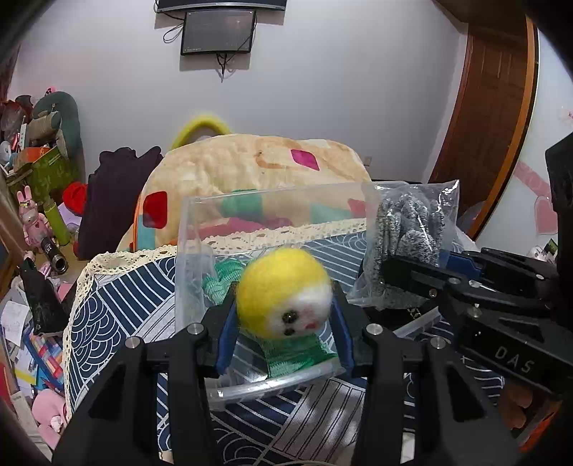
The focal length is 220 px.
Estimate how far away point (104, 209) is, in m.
0.410
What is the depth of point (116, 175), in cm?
46.4
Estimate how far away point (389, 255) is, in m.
0.124
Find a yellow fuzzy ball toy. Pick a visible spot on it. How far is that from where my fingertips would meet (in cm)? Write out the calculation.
Where the fingertips would meet: at (286, 289), depth ≈ 13.1 cm
Yellow fuzzy ball toy: at (283, 295), depth ≈ 8.4 cm
Ahead = object depth - fingertip depth = 8.4 - 13.1 = -4.7 cm
Right of the fingertips ≈ -0.1 cm
Down from the fingertips ≈ -1.0 cm
Straight-line distance = √(ahead² + right² + down²) = √((-4.7)² + (-0.1)² + (-1.0)²) = 4.8 cm
